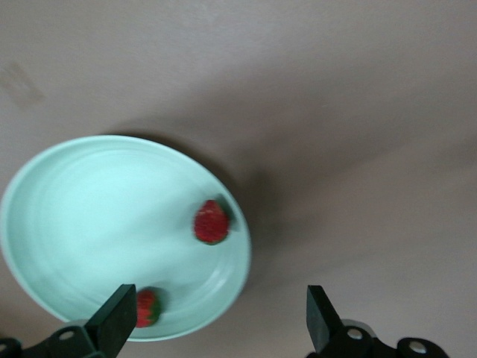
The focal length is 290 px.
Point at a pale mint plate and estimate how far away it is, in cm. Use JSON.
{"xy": [98, 212], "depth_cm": 24.5}
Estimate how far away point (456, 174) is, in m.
0.245
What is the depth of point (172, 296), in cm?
27.6
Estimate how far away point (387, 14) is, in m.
0.200
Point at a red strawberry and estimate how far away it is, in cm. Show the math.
Pixel: (211, 220)
Opposite edges: (211, 200), (211, 244)
Span in the image = 244 − 200 = 44 px
Physical span ≈ 3.5 cm
Depth = focal length × physical span ÷ span in the image = 290 × 3.5 ÷ 44 = 23.1 cm
